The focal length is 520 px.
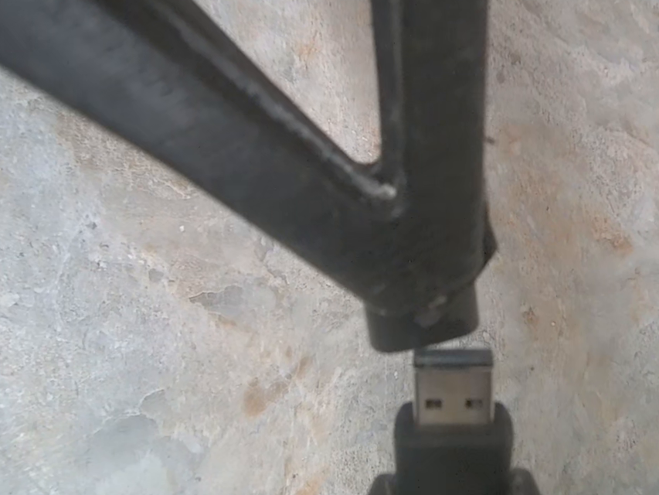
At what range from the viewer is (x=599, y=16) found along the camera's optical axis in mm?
257

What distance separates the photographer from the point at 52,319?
0.22 metres

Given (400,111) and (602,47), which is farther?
(602,47)

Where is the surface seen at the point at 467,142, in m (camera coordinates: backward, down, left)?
(-0.058, -0.011, -0.016)

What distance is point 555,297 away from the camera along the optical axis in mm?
241

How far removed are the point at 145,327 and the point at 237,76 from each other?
0.18 m

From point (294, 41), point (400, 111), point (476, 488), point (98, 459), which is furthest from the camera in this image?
point (294, 41)

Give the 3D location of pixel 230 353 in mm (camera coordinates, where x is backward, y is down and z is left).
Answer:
(-226, 38, 36)

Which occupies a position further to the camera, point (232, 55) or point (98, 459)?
point (98, 459)

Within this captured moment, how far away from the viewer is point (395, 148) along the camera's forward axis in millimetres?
61

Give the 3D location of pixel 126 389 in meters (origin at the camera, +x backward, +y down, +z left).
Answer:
(-0.222, 0.047, 0.071)

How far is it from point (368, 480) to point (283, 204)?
18.9cm

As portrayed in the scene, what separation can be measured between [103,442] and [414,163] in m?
0.20

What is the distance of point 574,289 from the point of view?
0.795ft

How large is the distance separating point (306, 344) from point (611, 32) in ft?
0.73

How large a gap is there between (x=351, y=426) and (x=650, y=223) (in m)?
0.18

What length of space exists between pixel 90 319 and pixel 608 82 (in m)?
0.26

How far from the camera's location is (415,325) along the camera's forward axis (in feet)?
0.26

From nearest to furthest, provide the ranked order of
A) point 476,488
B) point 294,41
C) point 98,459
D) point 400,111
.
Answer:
point 400,111 → point 476,488 → point 98,459 → point 294,41

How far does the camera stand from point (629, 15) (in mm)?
258

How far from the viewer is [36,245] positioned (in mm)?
223

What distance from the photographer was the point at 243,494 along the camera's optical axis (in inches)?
8.74
